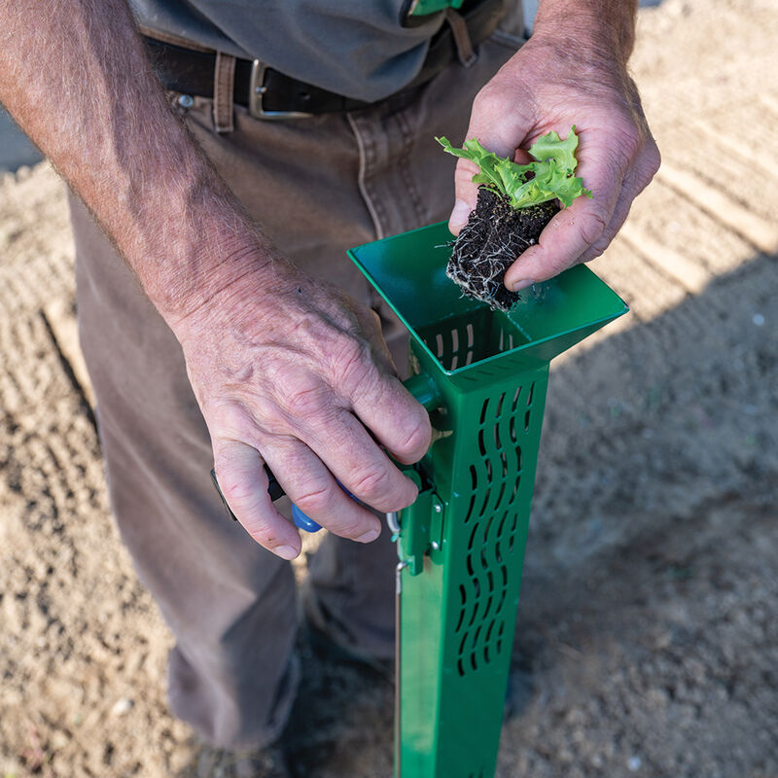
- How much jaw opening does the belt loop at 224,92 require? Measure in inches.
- 0.6 inches
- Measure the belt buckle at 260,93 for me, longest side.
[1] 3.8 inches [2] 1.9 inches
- [2] 1.9 inches
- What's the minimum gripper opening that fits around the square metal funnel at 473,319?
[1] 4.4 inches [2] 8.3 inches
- [1] 4.4 inches
